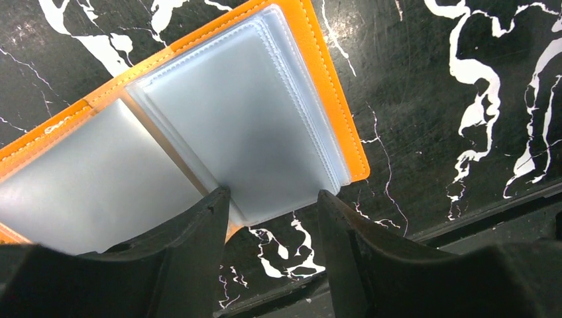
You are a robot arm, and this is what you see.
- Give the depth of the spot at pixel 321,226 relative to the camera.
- Measured from the camera, the spot at pixel 321,226 is 13.7 centimetres away.
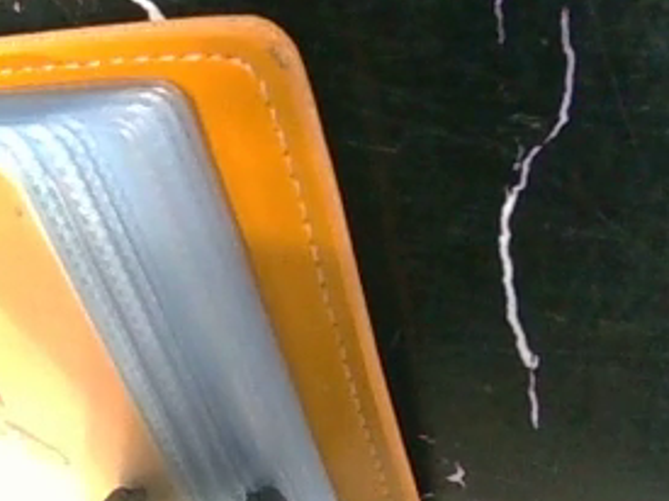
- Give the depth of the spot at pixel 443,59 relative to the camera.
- Measured from the camera, the spot at pixel 443,59 is 10.8 centimetres away.
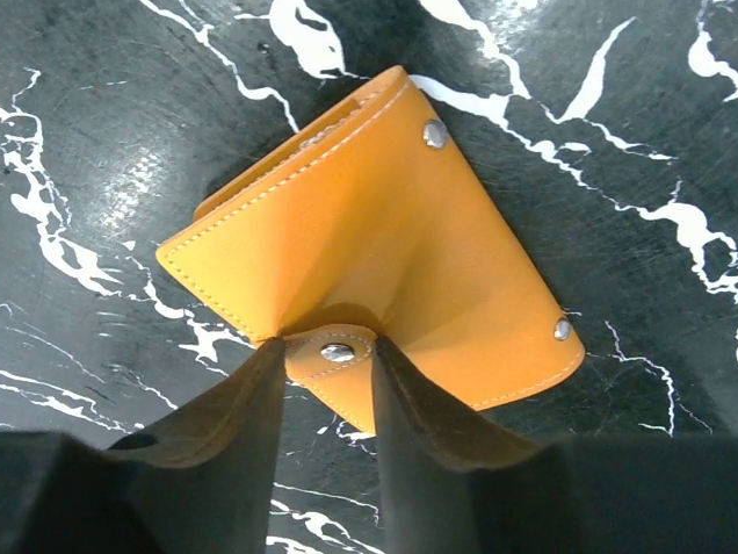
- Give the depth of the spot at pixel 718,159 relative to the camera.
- Measured from the camera, the spot at pixel 718,159 is 12.7 centimetres away.
